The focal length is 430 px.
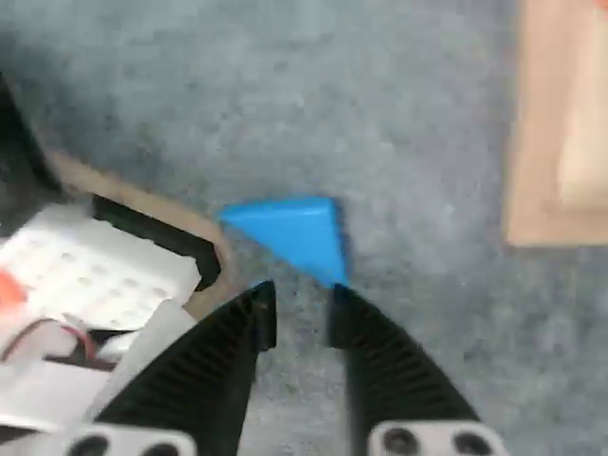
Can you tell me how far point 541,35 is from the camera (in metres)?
0.092

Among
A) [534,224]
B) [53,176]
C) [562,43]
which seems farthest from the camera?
[53,176]

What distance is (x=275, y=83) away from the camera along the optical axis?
0.114 metres

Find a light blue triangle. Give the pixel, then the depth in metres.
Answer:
(290, 236), 0.132 metres

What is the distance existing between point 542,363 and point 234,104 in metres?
0.135

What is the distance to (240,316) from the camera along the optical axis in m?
0.109

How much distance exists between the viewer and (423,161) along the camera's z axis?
11.9cm

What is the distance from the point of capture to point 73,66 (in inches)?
4.75

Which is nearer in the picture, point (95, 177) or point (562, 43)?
point (562, 43)

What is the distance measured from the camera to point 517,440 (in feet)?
0.572

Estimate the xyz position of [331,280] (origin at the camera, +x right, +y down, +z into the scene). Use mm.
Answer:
(6, 17, 141)

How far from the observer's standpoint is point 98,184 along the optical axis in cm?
14.1

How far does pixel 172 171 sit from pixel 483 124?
91 mm

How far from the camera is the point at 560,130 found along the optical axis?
10.2cm

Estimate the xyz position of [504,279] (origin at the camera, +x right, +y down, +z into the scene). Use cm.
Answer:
(6.0, 1.6, 13.5)

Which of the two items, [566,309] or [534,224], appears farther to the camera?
[566,309]

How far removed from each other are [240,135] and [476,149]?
66 millimetres
